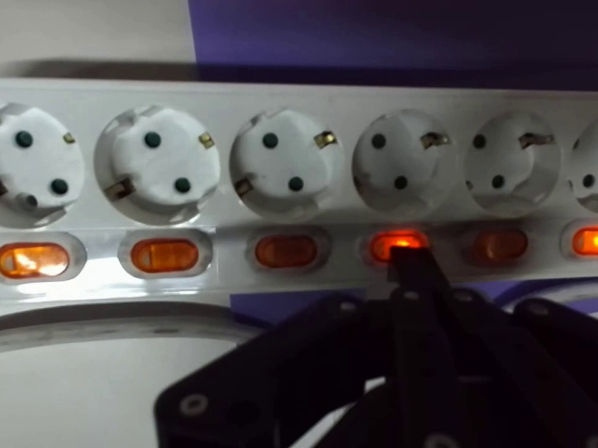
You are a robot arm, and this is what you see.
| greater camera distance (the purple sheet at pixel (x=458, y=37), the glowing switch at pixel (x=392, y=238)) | The purple sheet |
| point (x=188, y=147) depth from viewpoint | 17.0 centimeters |
